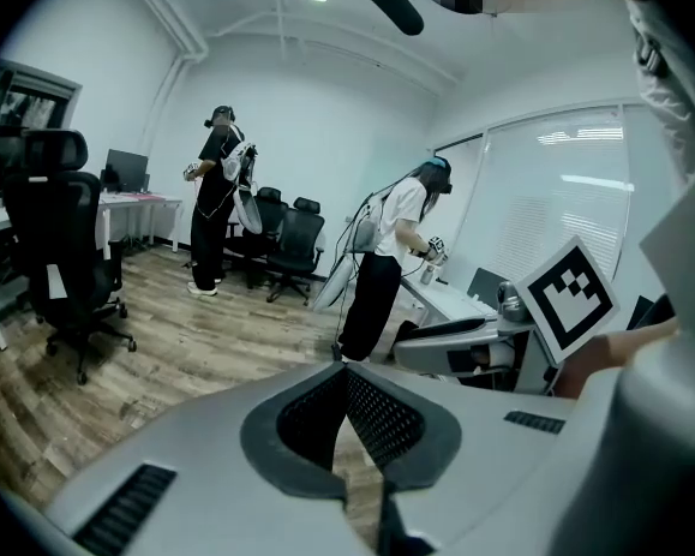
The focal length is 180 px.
the spot at pixel (293, 256) depth (from camera):
2.11 m
the spot at pixel (269, 195) depth beyond the spot at pixel (379, 359):
0.51 m
distance camera to the spot at pixel (407, 130):
2.12 m
viewer distance to the spot at pixel (225, 326):
1.26 m
the spot at pixel (269, 195) distance from the spot at pixel (293, 256):
0.85 m
camera-to-spot at pixel (292, 247) distance:
2.20 m
depth at the spot at pixel (406, 167):
2.31 m
